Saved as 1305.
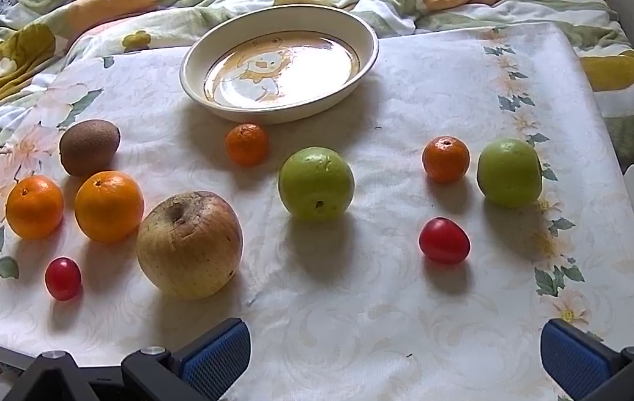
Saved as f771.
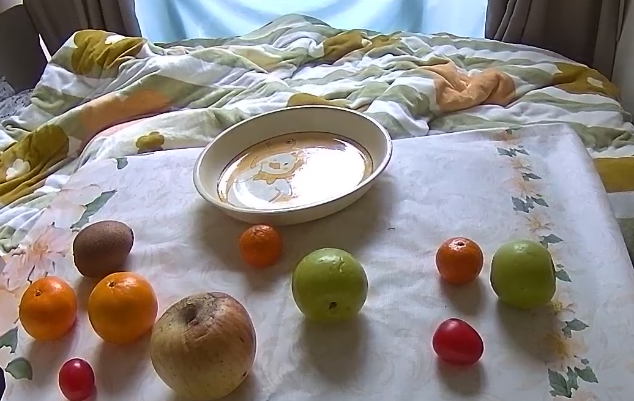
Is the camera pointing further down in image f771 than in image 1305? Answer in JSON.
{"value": "no"}
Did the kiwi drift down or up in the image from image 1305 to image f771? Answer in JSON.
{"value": "down"}
